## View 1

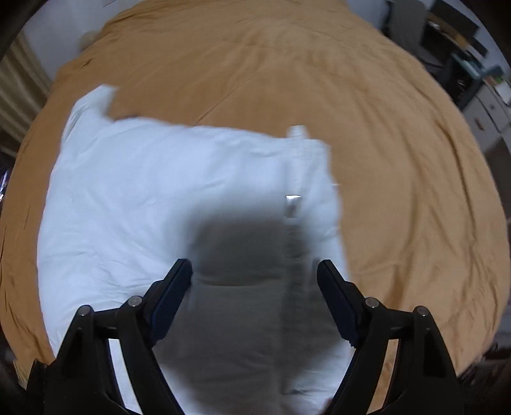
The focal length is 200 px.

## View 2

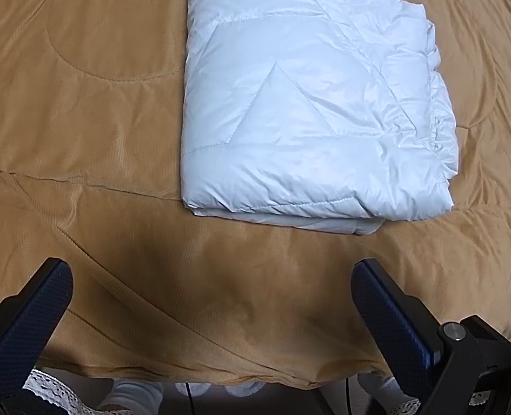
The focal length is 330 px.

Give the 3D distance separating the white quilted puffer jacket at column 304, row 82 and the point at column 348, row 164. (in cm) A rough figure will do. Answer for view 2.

8

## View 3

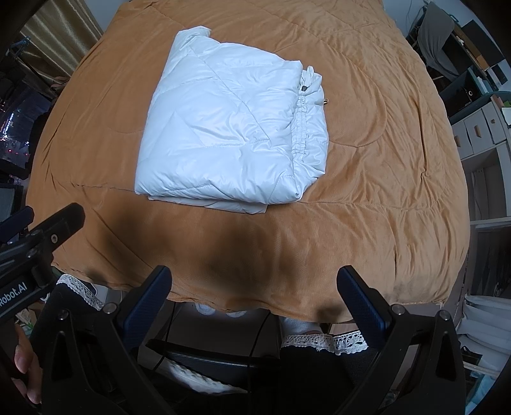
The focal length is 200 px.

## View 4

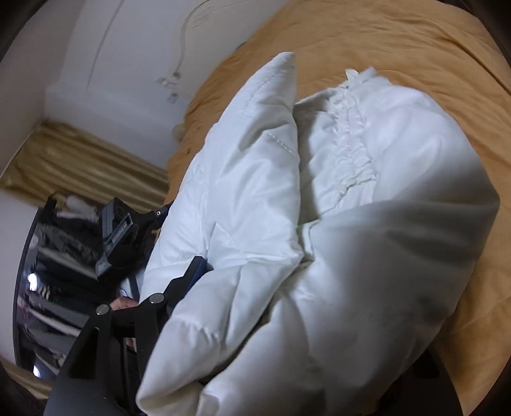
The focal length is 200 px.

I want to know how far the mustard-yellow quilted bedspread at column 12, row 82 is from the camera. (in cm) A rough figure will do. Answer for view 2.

33

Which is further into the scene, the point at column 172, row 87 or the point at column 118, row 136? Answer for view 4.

point at column 118, row 136

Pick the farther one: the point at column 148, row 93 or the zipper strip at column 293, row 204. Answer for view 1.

point at column 148, row 93

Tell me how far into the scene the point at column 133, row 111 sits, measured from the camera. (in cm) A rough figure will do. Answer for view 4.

159

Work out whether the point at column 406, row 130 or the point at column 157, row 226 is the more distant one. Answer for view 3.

point at column 406, row 130

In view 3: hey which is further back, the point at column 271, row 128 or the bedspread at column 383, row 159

bedspread at column 383, row 159

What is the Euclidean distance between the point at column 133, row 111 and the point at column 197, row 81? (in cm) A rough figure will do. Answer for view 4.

77

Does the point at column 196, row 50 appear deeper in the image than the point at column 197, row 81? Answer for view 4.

No

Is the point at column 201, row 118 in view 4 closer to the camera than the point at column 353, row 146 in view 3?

No

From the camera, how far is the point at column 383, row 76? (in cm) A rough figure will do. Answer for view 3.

40

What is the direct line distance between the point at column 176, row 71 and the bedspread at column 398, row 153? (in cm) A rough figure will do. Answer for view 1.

48

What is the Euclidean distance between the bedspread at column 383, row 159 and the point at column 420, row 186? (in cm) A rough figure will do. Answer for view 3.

14

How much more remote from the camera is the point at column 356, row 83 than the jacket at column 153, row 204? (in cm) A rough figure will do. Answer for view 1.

18

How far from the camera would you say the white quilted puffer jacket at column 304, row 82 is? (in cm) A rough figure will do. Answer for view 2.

29

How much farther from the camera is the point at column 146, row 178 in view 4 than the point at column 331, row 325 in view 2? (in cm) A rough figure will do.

155

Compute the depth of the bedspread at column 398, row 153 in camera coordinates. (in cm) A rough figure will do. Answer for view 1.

25

